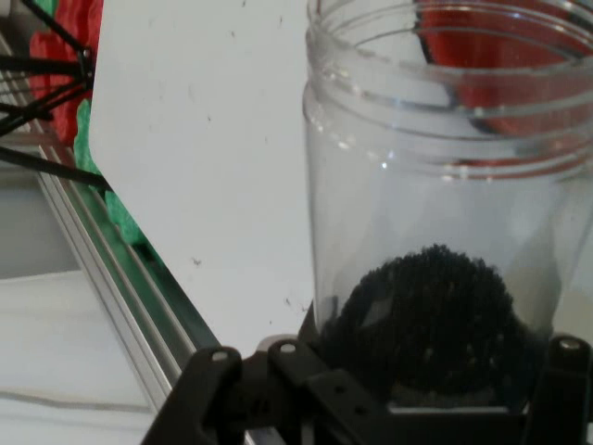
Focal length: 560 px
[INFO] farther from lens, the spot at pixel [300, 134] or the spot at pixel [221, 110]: the spot at pixel [221, 110]
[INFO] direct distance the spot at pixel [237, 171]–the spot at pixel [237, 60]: 82mm
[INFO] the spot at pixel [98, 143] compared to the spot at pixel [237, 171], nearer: the spot at pixel [237, 171]
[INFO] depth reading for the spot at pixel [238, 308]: 441mm
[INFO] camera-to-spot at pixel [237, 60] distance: 416mm
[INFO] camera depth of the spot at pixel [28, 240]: 863mm
